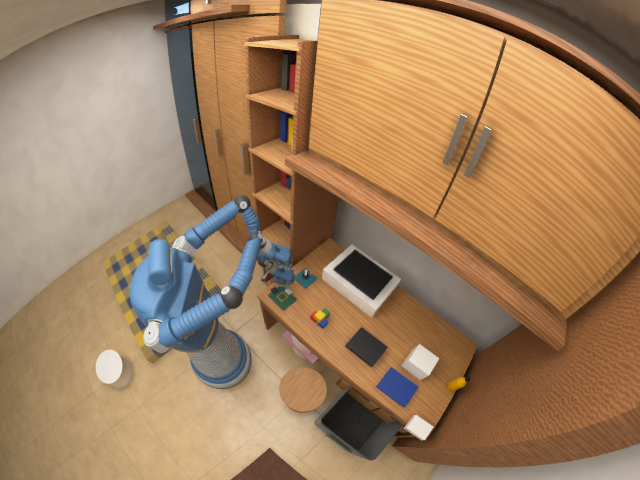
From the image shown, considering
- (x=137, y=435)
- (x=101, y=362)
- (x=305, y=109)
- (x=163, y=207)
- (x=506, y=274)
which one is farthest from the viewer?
(x=163, y=207)

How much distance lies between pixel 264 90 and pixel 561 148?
1.543 meters

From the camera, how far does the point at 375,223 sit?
2.244m

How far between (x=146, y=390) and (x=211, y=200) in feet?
8.430

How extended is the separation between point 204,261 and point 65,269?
94.59 inches

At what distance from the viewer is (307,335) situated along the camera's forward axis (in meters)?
1.707

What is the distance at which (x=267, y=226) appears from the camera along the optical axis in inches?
89.24

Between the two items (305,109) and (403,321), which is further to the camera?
(403,321)

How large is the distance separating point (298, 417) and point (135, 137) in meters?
3.741

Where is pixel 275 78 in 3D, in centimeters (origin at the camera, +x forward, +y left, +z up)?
(139.5, 27.9, 101.4)

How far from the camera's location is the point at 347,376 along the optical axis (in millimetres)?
1530

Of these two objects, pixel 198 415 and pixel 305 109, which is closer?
pixel 305 109

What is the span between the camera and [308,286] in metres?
1.970

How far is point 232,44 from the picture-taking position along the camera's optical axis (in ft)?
4.830

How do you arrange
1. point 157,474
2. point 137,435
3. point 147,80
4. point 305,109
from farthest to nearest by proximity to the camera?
point 147,80
point 137,435
point 157,474
point 305,109

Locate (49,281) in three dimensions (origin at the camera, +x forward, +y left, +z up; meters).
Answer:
(2.303, 4.017, -0.616)

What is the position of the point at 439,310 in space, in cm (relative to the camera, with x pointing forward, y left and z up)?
(222.0, -113.3, -66.9)

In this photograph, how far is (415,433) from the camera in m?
1.228

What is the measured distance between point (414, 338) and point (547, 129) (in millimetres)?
1614

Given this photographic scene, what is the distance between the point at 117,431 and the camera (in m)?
1.475

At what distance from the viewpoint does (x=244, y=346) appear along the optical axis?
2.172 metres

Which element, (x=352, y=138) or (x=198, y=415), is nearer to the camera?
(x=352, y=138)

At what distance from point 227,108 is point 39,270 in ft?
11.675
